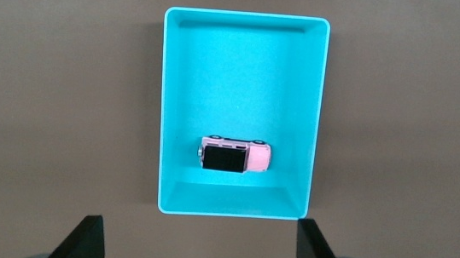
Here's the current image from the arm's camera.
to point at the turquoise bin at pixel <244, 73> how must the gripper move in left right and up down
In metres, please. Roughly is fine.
right by 0.05, up by 0.07
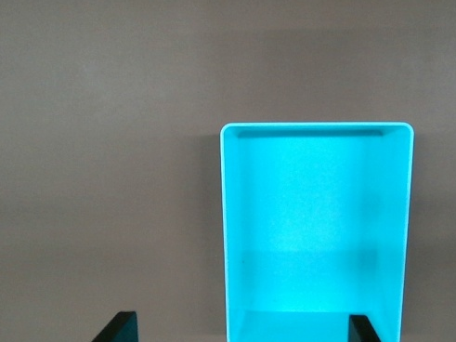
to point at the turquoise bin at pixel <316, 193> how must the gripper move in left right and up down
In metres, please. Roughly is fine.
right by 0.09, up by 0.01
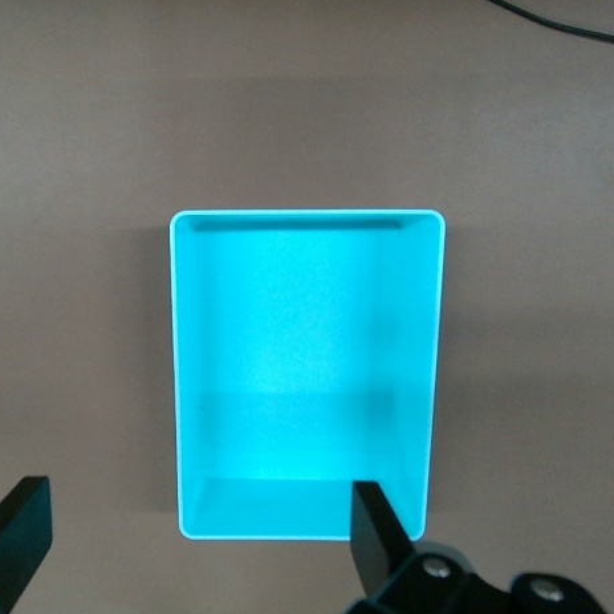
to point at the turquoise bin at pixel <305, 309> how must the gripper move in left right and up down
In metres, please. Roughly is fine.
right by 0.09, up by 0.01
